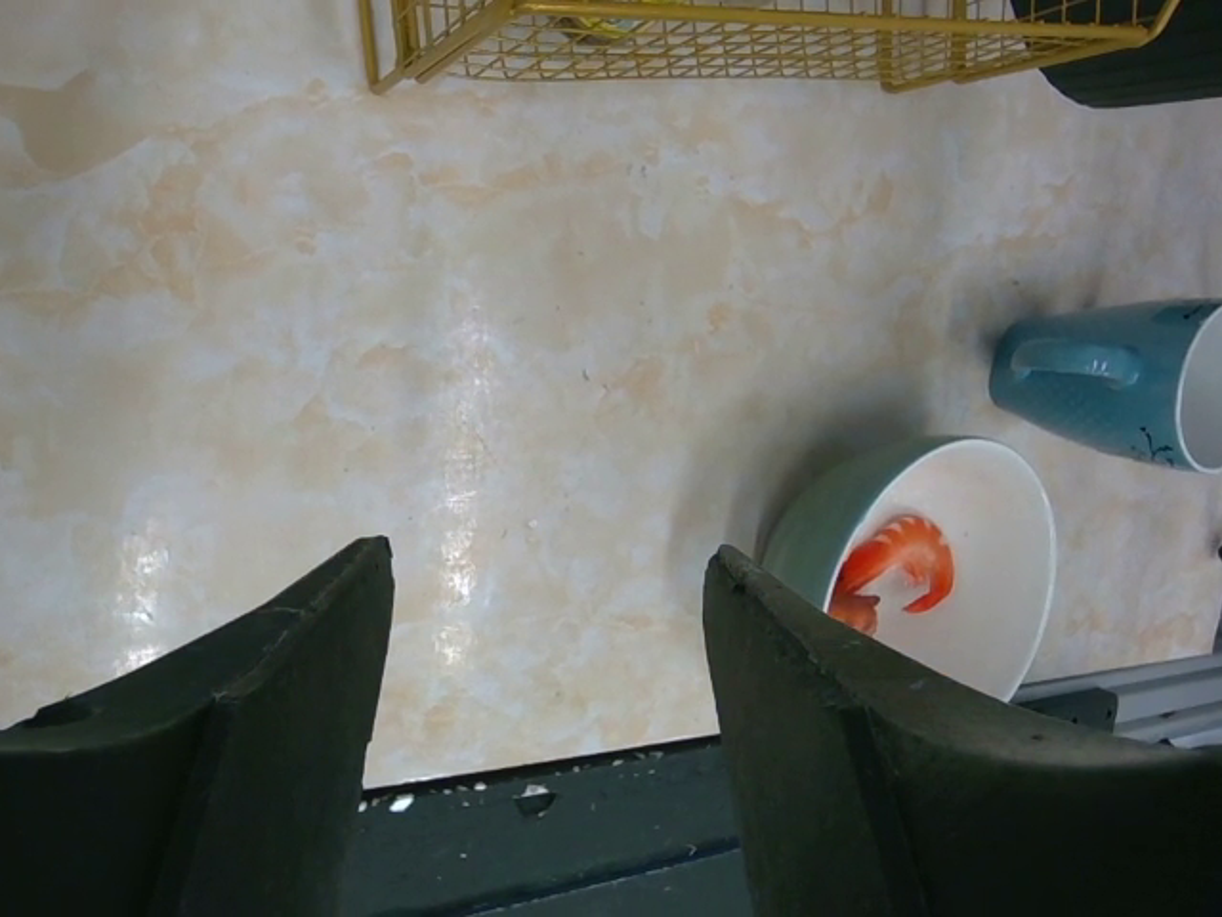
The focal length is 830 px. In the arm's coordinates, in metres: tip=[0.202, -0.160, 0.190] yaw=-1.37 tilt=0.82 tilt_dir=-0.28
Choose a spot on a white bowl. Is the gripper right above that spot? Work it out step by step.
White bowl: at (951, 478)
Spot straight below the gripper: (325, 440)
Offset right in the picture ≈ 0.296 m
Offset up in the picture ≈ -0.032 m
Picture right, in the arm's axes = (cos(yaw), sin(yaw)) = (cos(-1.37), sin(-1.37)) = (0.199, -0.980)
Picture up, in the arm's axes = (-sin(yaw), cos(yaw)) = (0.980, 0.199)
Move = offset right * picture right + offset up * picture up = 0.296 * (0.199, -0.980) + (-0.032) * (0.980, 0.199) = (0.028, -0.296) m
New position = tip + move = (0.202, -0.160) + (0.028, -0.296) = (0.230, -0.456) m
Distance to move = sqrt(0.028^2 + (-0.296)^2) = 0.297 m
Lined up (within 0.02 m)? 0.297 >= 0.02, so no
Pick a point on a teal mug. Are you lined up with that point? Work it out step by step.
Teal mug: at (1142, 381)
Spot straight below the gripper: (325, 440)
Offset right in the picture ≈ 0.353 m
Offset up in the picture ≈ 0.019 m
Picture right, in the arm's axes = (cos(yaw), sin(yaw)) = (cos(-1.37), sin(-1.37)) = (0.199, -0.980)
Picture up, in the arm's axes = (-sin(yaw), cos(yaw)) = (0.980, 0.199)
Move = offset right * picture right + offset up * picture up = 0.353 * (0.199, -0.980) + 0.019 * (0.980, 0.199) = (0.089, -0.342) m
New position = tip + move = (0.202, -0.160) + (0.089, -0.342) = (0.291, -0.502) m
Distance to move = sqrt(0.089^2 + (-0.342)^2) = 0.353 m
Lined up (within 0.02 m)? 0.353 >= 0.02, so no
